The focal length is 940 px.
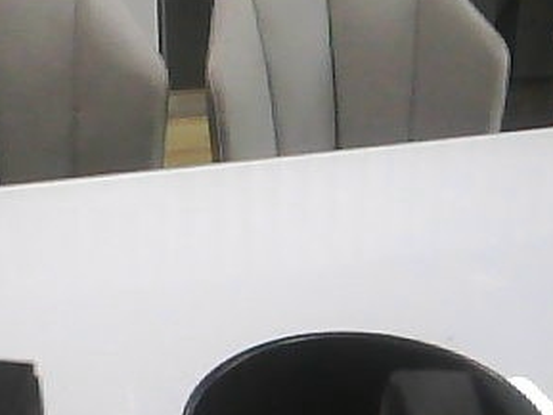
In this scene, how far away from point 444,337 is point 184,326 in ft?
0.617

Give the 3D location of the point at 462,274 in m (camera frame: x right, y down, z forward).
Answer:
(0.150, 0.054, 0.776)

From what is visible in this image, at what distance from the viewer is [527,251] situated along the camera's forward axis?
0.819 metres

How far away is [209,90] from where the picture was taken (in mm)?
1318

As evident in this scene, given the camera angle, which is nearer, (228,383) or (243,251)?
(228,383)

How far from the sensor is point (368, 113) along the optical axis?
148.5 centimetres

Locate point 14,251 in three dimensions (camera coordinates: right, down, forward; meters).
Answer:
(-0.225, 0.038, 0.792)

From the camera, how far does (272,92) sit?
4.625 ft

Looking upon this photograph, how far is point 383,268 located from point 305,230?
0.093 m

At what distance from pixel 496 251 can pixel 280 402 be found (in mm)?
369

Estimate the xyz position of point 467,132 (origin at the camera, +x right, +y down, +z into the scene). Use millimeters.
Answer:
(290, -114, 1456)

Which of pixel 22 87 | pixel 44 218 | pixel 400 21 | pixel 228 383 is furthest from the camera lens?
pixel 400 21

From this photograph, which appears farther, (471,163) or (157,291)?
(471,163)

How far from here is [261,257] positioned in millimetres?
796

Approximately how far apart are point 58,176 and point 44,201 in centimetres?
49.0

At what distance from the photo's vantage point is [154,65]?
130.5cm

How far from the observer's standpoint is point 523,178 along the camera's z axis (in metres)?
0.972

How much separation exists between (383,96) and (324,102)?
0.092 metres

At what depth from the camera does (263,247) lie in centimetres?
81.2

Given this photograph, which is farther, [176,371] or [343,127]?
[343,127]

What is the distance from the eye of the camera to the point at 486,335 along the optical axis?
689 mm

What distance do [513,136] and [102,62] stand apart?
0.575 m

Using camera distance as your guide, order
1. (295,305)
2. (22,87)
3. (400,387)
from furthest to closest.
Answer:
(22,87) > (295,305) > (400,387)
